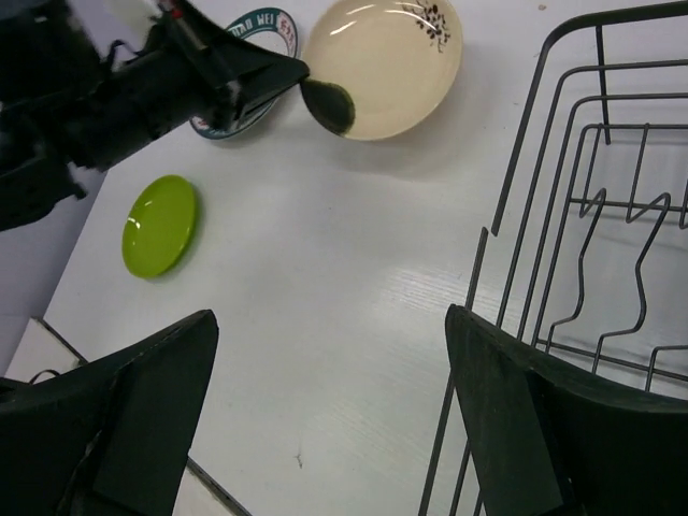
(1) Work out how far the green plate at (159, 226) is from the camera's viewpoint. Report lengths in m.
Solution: Roughly 0.594 m.
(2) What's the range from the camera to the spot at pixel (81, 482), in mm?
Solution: Roughly 73 mm.
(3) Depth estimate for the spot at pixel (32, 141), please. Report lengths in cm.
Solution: Roughly 28.7 cm.
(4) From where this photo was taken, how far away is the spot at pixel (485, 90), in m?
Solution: Roughly 0.401 m.
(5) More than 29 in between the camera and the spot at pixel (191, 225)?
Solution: No.
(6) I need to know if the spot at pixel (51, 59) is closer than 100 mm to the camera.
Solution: No.
